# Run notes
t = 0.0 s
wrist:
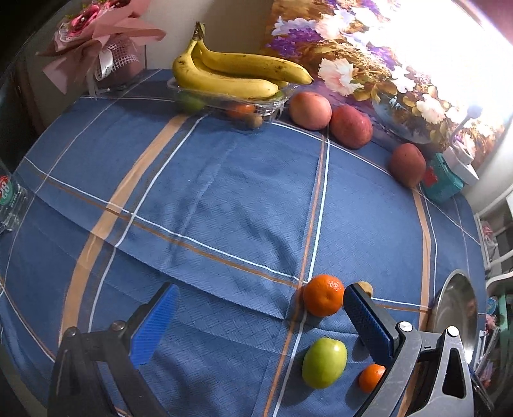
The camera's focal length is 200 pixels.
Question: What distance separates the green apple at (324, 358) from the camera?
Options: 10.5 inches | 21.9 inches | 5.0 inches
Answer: 5.0 inches

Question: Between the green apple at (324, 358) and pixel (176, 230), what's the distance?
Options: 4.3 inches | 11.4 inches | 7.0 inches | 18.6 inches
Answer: 7.0 inches

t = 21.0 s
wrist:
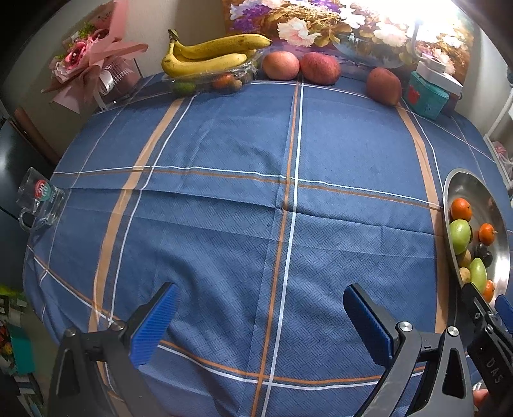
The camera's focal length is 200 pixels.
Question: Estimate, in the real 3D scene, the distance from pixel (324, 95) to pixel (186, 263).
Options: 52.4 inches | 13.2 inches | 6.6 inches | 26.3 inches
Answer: 13.2 inches

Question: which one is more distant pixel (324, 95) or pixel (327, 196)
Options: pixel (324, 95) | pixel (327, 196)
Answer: pixel (324, 95)

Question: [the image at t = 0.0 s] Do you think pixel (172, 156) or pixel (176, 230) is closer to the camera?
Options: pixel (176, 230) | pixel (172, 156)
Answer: pixel (176, 230)

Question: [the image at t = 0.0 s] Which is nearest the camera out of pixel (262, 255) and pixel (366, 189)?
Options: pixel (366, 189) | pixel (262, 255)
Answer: pixel (262, 255)

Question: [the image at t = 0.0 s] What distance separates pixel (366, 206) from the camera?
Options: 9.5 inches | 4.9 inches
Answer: 9.5 inches

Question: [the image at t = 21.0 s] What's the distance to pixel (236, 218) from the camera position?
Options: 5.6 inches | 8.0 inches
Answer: 8.0 inches

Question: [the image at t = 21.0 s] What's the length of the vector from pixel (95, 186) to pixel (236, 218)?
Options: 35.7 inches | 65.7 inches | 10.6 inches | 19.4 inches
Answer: 10.6 inches

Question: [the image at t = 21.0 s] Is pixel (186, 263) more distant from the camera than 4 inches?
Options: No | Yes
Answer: Yes

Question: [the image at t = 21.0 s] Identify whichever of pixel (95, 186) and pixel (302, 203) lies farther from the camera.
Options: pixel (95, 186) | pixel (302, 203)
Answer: pixel (95, 186)

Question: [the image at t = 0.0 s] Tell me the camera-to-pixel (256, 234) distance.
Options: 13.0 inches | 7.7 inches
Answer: 7.7 inches

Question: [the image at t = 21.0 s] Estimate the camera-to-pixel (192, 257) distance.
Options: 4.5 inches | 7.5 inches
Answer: 7.5 inches

